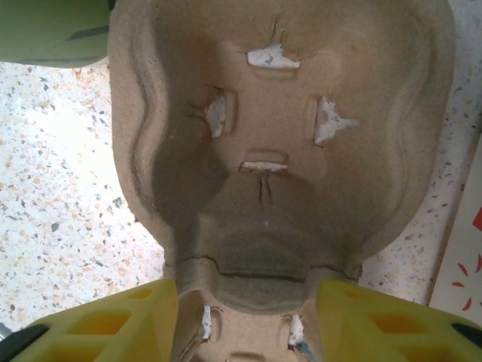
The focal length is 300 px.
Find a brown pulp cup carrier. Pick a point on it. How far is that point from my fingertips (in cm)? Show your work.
Where the fingertips would meet: pixel (246, 293), depth ~ 9.3 cm
Brown pulp cup carrier: pixel (268, 201), depth ~ 11.2 cm
Forward = object depth - fingertip depth = 11.2 - 9.3 = 1.9 cm
Right of the fingertips ~ 0.9 cm
Down from the fingertips ~ -2.8 cm
Total distance = sqrt(forward**2 + right**2 + down**2) = sqrt(1.9**2 + 0.9**2 + (-2.8)**2) = 3.5 cm
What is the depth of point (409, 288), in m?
0.150
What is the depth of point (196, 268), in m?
0.106
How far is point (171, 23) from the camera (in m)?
0.095
